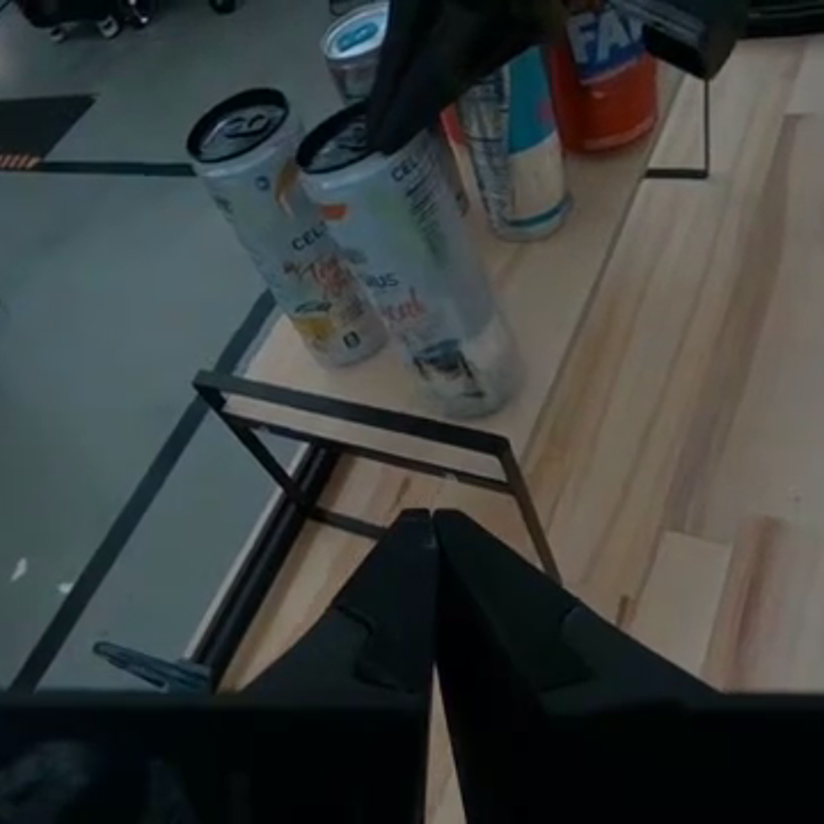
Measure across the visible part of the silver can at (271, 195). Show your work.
Real size ≈ 15.7 cm
Opposite edges: (224, 100), (354, 360)
Size in the image = √((354 - 224)² + (360 - 100)²) = 291 px
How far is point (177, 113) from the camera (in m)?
2.926
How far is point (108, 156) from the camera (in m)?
2.907
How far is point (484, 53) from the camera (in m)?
0.274
